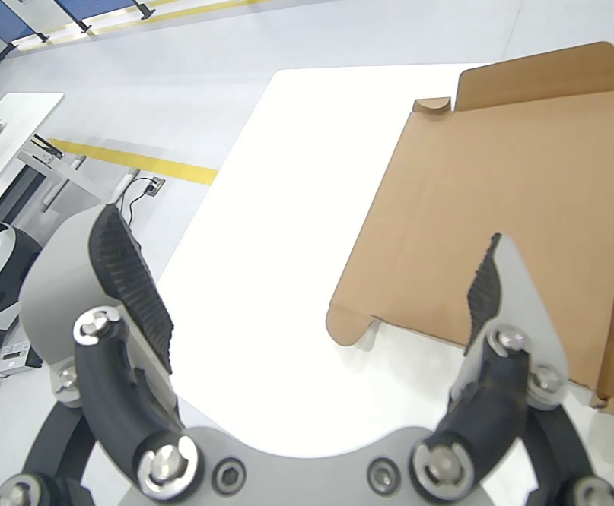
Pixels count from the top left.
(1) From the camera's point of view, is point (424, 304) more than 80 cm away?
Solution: No
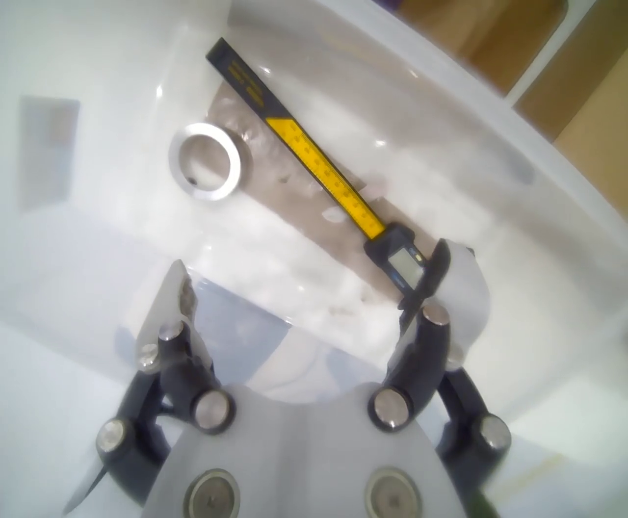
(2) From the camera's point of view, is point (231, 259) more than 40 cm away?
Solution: No
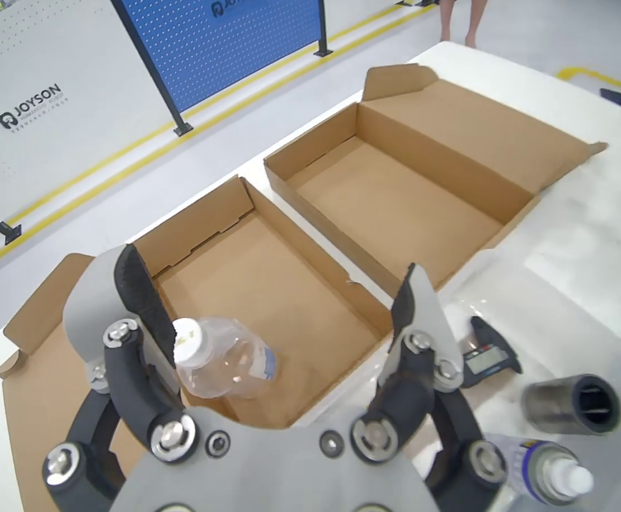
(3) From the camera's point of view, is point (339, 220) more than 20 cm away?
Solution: Yes
